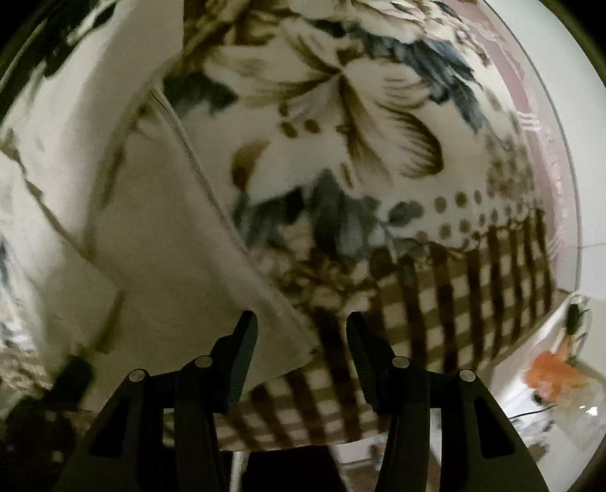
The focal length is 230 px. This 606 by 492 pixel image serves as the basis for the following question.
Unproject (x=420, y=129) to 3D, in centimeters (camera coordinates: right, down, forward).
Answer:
(7.9, -8.2, 12.3)

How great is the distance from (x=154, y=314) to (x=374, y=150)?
167mm

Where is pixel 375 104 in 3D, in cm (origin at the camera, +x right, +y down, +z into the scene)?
(4.7, -9.5, 12.0)

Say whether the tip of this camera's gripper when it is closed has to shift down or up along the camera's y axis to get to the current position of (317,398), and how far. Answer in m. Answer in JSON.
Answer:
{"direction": "down", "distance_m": 0.063}

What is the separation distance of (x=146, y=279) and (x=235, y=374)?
87 mm

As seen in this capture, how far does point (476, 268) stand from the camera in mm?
137

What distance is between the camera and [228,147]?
0.377ft

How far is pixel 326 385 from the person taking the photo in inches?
5.44

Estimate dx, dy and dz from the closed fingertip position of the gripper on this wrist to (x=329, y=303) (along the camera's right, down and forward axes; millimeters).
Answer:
(16, -8, 6)

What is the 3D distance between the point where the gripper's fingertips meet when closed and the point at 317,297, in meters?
0.015

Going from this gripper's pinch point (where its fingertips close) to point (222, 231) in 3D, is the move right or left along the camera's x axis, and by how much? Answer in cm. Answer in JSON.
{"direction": "left", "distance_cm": 4.3}

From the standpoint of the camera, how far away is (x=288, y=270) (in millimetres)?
131

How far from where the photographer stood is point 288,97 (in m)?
0.114

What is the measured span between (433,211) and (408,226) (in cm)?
2.2

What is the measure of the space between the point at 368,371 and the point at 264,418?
0.110 metres

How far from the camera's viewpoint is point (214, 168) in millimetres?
116

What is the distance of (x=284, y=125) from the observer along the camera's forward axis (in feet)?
0.382

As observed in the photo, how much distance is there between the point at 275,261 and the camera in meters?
0.129

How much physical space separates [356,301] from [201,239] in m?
0.097

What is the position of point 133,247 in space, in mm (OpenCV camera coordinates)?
(-101, -4, 115)

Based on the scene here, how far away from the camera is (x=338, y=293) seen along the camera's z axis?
0.135 meters
